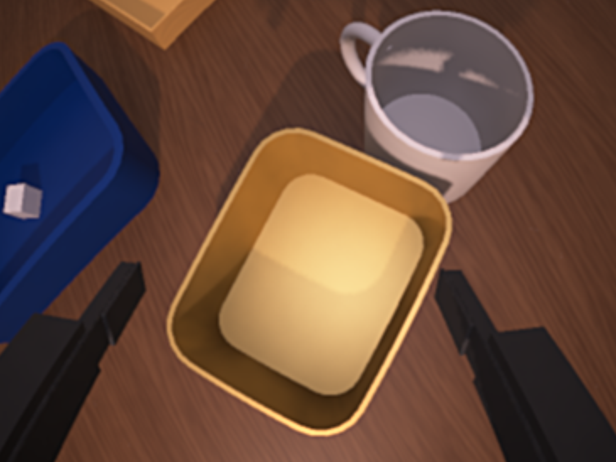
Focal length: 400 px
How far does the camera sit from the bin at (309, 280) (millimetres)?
The bin at (309, 280) sits about 274 mm away.

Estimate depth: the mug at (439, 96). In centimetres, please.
Roughly 28.2 cm from the viewpoint.

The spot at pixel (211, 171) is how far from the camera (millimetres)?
300 mm, roughly.

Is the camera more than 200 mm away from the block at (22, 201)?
yes

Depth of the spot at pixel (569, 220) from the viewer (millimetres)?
Maybe 258 mm.

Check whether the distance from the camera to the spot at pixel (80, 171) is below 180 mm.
no

